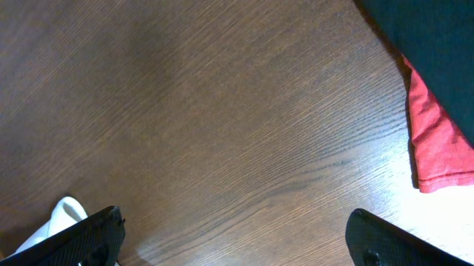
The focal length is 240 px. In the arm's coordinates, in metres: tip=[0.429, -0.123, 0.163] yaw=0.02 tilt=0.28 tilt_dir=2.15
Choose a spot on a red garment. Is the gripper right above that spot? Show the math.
Red garment: at (443, 150)
Going straight down, the gripper lands at: (259, 135)
Error right in the picture ~ 0.174 m
Error up in the picture ~ -0.007 m
Picture right, in the arm's axes = (cos(yaw), sin(yaw)) = (cos(0.02), sin(0.02)) = (1.000, 0.020)
Picture up, in the arm's axes = (-sin(yaw), cos(yaw)) = (-0.020, 1.000)
Move = error right * picture right + error up * picture up = 0.174 * (1.000, 0.020) + (-0.007) * (-0.020, 1.000) = (0.174, -0.004) m
New position = tip + move = (0.429, -0.123) + (0.174, -0.004) = (0.603, -0.127) m
Distance to move = sqrt(0.174**2 + (-0.004)**2) = 0.174 m
Lined up (within 0.02 m)? 0.174 >= 0.02, so no
